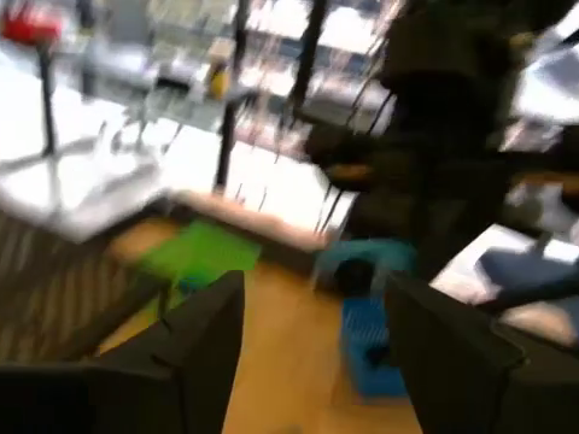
> pointing at the blue bin at pixel 376,380: required horizontal and vertical move
A rough figure will do.
9 cm to the right, 24 cm down
> How much does the wrist need to advance for the fingertips to be even with the blue bin at pixel 376,380? A rough figure will do.
about 23 cm
